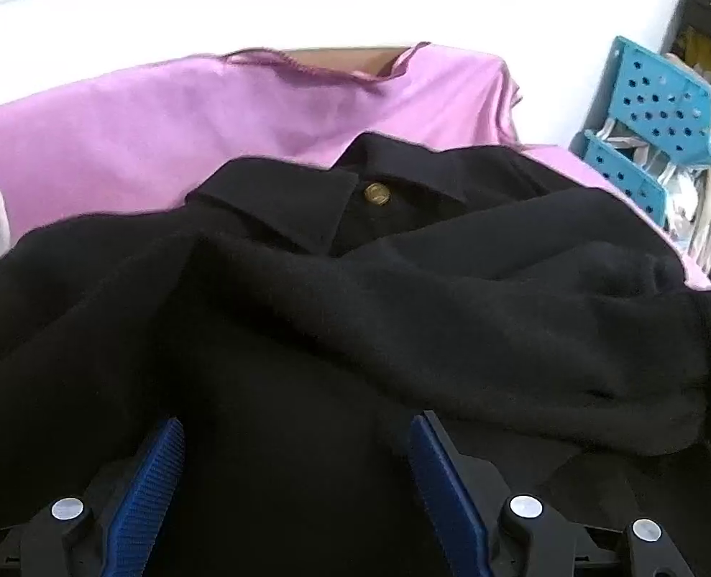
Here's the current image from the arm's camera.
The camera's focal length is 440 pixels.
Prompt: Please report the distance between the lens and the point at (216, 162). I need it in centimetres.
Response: Estimated at 33.1 centimetres.

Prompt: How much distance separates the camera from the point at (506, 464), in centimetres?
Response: About 12.8 centimetres.

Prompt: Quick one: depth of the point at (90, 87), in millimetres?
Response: I'd say 240 millimetres.

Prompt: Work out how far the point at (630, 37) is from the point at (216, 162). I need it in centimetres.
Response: About 83.4 centimetres apart.

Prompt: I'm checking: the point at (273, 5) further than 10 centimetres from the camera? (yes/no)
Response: yes

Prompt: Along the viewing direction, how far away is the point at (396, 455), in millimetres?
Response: I'd estimate 114 millimetres.

